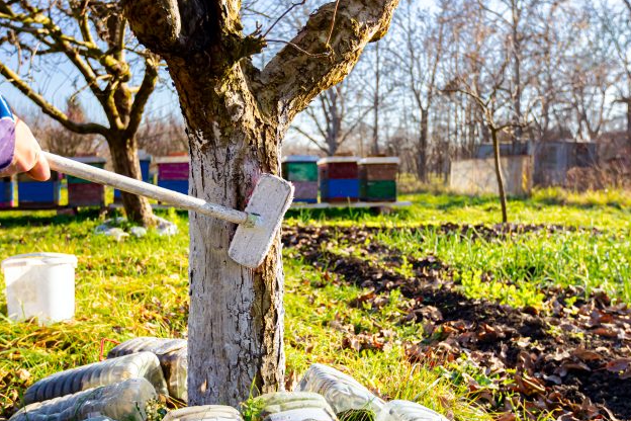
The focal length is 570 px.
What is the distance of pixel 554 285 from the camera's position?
5286mm

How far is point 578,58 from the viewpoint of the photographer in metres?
23.0

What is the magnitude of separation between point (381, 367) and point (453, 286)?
7.53 ft

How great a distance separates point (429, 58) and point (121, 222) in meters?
19.2

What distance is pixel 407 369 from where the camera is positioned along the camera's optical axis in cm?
313

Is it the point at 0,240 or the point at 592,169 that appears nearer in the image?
the point at 0,240

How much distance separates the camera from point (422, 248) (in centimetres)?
708

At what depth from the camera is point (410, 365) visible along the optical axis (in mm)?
3362

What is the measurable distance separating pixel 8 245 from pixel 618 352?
7.15 metres

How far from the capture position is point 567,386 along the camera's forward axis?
11.4 ft

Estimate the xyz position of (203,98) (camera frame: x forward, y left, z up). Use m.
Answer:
(2.24, 0.45, 0.45)

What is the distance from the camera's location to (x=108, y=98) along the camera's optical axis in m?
8.09

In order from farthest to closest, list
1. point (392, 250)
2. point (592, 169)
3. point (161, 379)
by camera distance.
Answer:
point (592, 169) > point (392, 250) > point (161, 379)

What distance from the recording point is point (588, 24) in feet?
67.4

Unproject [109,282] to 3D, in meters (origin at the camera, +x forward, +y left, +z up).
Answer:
(4.98, 1.82, -0.63)

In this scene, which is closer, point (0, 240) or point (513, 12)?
point (0, 240)

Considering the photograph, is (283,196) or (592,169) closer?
(283,196)

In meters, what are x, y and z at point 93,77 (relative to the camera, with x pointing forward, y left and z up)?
(7.40, 2.95, 1.77)

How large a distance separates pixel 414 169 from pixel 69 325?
1136 inches

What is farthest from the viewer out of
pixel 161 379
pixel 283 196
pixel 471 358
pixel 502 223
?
pixel 502 223

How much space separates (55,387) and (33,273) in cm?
116

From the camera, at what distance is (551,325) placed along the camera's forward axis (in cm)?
432

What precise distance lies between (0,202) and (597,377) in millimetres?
10803
